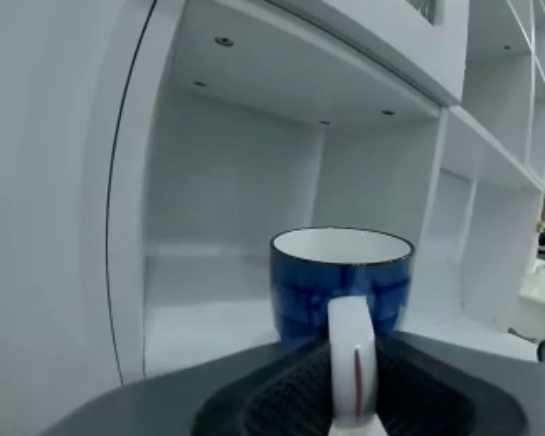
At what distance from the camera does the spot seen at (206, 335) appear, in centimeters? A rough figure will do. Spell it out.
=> Twenty-one centimetres
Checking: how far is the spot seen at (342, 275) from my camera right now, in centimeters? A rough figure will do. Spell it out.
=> Ten centimetres
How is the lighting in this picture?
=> The light is soft and rather dim, with a cool, slightly greenish tint.
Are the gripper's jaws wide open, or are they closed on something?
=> They look closed around the mug's white handle.
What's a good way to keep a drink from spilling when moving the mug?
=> Keep it upright and move slowly.
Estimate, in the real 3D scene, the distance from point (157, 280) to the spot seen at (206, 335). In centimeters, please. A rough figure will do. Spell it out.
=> Twelve centimetres
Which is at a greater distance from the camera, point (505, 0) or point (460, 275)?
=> Point (460, 275)
